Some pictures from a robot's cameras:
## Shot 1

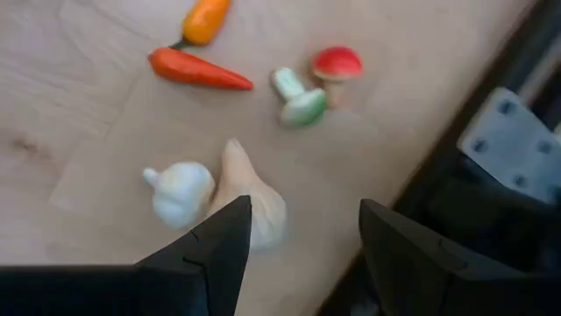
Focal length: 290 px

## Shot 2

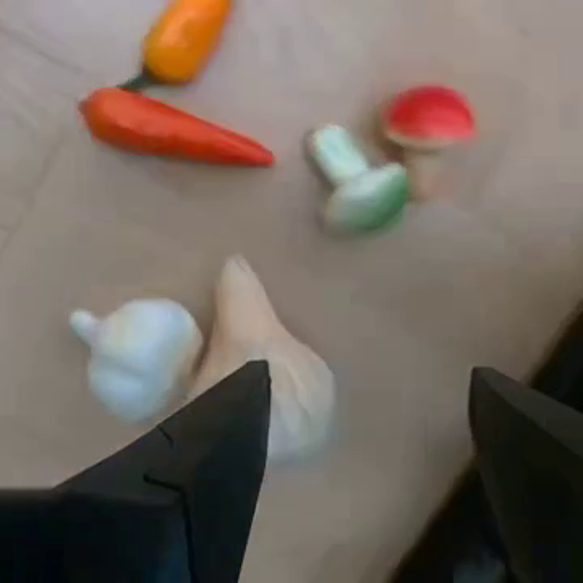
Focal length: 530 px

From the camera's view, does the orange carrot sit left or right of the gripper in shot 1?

left

